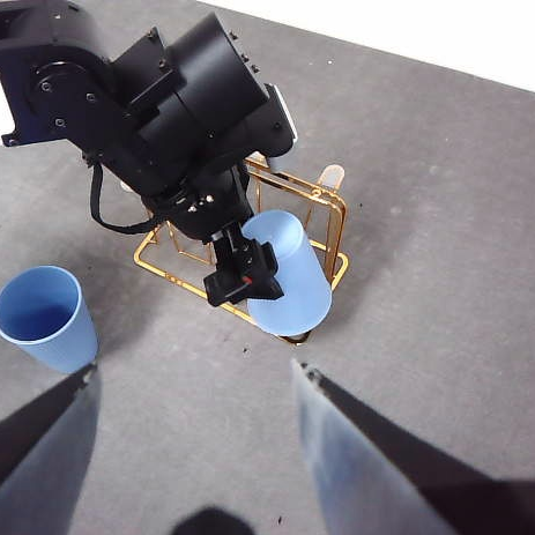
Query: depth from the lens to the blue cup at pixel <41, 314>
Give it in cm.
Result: The blue cup at pixel <41, 314> sits about 55.0 centimeters away.
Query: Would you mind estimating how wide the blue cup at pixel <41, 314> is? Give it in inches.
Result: Probably around 4.3 inches.
